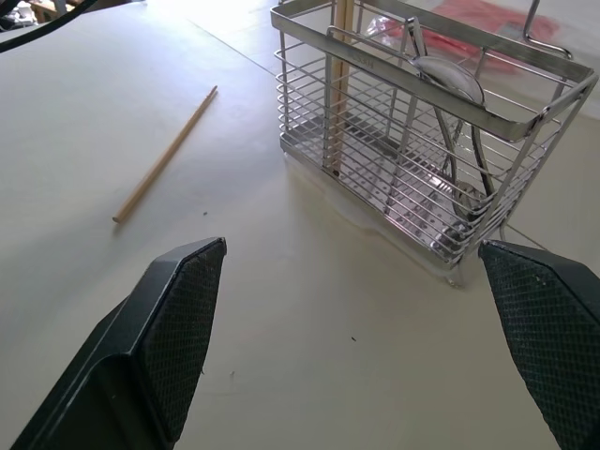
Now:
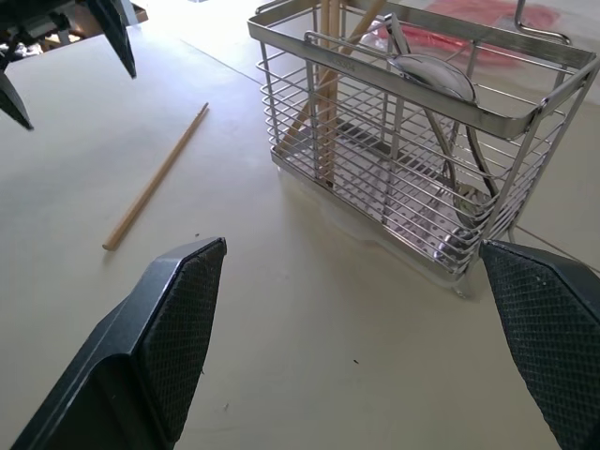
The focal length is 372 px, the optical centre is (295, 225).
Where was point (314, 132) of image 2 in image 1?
[326, 122]
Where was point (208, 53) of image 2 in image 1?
[217, 37]
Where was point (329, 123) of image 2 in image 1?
[340, 115]
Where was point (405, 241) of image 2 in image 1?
[405, 231]
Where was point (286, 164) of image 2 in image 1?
[294, 151]
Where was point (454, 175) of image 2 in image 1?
[455, 172]
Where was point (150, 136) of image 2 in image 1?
[158, 115]
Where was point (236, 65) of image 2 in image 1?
[245, 50]
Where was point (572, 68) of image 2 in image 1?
[571, 81]
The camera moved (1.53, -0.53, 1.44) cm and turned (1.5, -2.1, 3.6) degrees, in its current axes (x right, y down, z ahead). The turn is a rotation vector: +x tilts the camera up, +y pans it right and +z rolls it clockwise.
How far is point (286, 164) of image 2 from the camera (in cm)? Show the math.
Match in image 1: (294, 151)
Lens distortion: small
With the camera's turn undone = (294, 151) rotated by (-1.5, 2.1, -3.6) degrees = (303, 161)
Parallax in x = 303 − 286 = 17 px
Pixels from centre = 303 − 295 = 8 px
Depth = (focal length × move right − pixels from centre × move ahead) / parallax = (372 × 1.53 − 8 × 1.44) / 17 = (569.16 − 11.52) / 17 = 557.64 / 17 = 32.8 cm
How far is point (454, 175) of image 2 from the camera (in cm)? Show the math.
Match in image 1: (455, 172)
Lens distortion: small
With the camera's turn undone = (455, 172) rotated by (-1.5, 2.1, -3.6) degrees = (467, 171)
Parallax in x = 467 − 454 = 13 px
Pixels from centre = 467 − 295 = 172 px
Depth = (focal length × move right − pixels from centre × move ahead) / parallax = (372 × 1.53 − 172 × 1.44) / 13 = (569.16 − 247.68) / 13 = 321.48 / 13 = 24.7 cm
